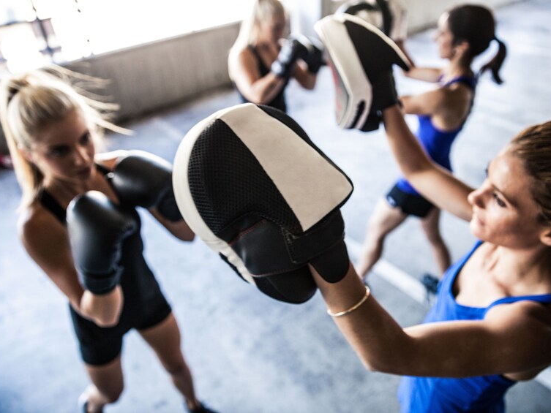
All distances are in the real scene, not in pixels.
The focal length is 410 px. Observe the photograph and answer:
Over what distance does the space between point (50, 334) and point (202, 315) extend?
0.94 metres

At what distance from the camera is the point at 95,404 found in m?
1.79

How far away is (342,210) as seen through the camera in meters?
3.49

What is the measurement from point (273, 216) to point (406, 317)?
206 cm

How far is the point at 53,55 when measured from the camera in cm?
462

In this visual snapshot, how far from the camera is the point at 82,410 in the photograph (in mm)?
1902

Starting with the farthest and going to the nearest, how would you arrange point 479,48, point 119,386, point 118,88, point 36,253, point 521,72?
1. point 521,72
2. point 118,88
3. point 479,48
4. point 119,386
5. point 36,253

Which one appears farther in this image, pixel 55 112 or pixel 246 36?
pixel 246 36

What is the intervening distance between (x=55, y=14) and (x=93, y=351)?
4.38 meters

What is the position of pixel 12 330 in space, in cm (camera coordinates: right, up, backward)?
(-167, -78, -257)

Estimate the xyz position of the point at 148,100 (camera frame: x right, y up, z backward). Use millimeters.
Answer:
(-1683, 1403, -5367)

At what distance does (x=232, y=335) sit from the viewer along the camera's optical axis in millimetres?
2448

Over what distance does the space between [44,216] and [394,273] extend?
2192mm

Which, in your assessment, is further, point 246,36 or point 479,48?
point 246,36

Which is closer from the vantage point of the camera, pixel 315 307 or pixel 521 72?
pixel 315 307

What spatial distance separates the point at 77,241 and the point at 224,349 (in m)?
1.38

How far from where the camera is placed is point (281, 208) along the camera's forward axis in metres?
0.68

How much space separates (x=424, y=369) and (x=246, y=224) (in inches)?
19.1

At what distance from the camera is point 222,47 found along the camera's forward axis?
5.77 meters

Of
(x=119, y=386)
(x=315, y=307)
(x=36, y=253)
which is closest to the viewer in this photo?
(x=36, y=253)

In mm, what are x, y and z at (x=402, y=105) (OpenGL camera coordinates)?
(451, 359, -1441)

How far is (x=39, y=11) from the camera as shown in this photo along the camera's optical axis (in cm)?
441

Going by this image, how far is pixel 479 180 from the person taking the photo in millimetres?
3722
